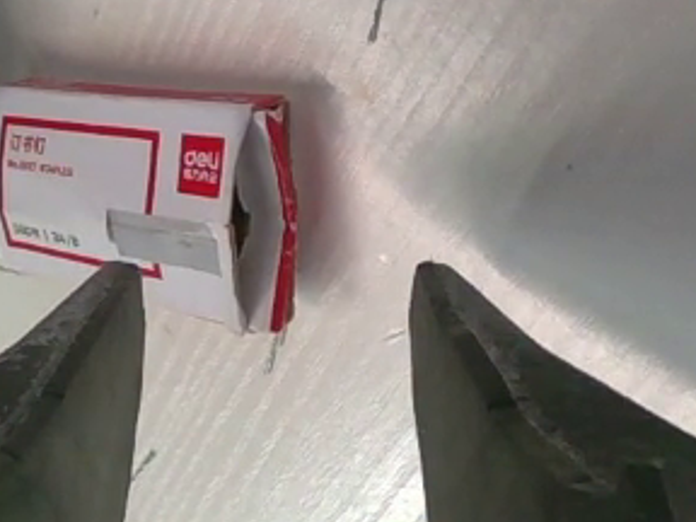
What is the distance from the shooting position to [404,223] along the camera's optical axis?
0.549 ft

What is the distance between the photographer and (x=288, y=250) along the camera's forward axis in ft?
0.565

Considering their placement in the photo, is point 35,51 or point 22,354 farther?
point 35,51

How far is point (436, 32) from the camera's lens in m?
0.153

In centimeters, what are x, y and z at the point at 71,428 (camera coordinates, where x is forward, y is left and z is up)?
(9.4, 2.5, -1.5)

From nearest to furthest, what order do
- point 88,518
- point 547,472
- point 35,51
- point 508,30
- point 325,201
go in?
point 547,472 < point 88,518 < point 508,30 < point 325,201 < point 35,51

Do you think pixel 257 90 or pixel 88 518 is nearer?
pixel 88 518

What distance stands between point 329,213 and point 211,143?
0.023 metres

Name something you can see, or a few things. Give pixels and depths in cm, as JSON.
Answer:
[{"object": "box", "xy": [134, 201], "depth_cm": 17.9}]

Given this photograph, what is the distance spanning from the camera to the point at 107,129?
0.182 meters

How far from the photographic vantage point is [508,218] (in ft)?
0.511

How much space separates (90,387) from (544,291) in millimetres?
75

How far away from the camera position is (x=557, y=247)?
153mm

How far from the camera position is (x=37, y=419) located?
0.292 feet

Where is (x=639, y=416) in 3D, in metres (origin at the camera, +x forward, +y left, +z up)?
(0.094, -0.025, -0.013)

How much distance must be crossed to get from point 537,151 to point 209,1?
0.065 m

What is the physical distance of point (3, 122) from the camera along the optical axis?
19.8cm

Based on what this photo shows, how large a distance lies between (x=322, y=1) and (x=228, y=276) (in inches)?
1.86
